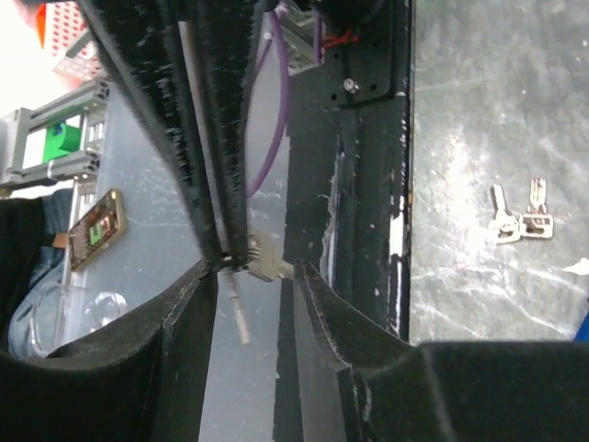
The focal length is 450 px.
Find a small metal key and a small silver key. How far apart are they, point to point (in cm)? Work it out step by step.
Small metal key: at (536, 222), depth ≈ 29.3 cm
Small silver key: at (504, 227), depth ≈ 30.7 cm
Gap in the image plane ≈ 1.5 cm
Depth gap = 30.7 - 29.3 = 1.4 cm
Distance = sqrt(gap in the image plane^2 + depth gap^2) = sqrt(1.5^2 + 1.4^2) = 2.1 cm
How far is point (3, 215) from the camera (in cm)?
95.6
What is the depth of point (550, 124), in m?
0.30
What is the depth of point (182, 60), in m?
0.09
